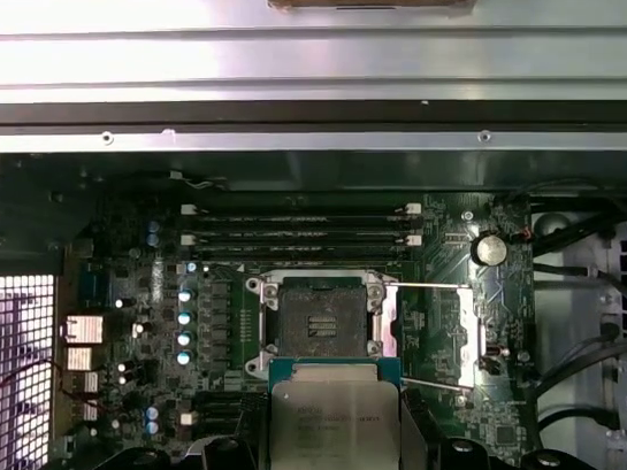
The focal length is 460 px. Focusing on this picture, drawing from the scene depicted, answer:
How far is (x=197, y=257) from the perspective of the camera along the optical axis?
29.9 cm

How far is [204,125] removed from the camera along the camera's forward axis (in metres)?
0.165

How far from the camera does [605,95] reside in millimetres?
333

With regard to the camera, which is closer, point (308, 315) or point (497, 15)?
point (308, 315)

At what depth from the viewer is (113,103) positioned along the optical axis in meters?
0.165

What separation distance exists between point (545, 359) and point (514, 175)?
0.139 meters

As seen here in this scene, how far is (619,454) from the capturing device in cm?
31.4

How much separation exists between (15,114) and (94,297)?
168 millimetres

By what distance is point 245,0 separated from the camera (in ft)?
1.115

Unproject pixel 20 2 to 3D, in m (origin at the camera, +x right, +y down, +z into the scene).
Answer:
(-0.222, -0.176, 0.338)

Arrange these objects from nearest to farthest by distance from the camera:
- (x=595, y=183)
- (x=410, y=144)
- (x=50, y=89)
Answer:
(x=410, y=144) → (x=595, y=183) → (x=50, y=89)

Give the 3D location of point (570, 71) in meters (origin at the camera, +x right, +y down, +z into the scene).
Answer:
(0.189, -0.120, 0.334)

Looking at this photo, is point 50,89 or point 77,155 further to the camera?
point 50,89

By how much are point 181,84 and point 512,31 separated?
24.9 centimetres

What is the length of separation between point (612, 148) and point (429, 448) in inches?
4.93

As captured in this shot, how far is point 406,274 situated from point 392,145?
16.0 centimetres

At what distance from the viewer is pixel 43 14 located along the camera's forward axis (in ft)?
1.106

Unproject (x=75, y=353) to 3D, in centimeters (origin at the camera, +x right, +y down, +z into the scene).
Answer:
(-14.8, 7.3, 27.9)

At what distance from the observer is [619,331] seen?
0.315 m

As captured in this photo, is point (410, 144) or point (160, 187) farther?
point (160, 187)

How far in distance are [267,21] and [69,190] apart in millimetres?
194

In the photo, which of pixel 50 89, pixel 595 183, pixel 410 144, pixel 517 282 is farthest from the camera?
pixel 50 89

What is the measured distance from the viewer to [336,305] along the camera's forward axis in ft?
1.001
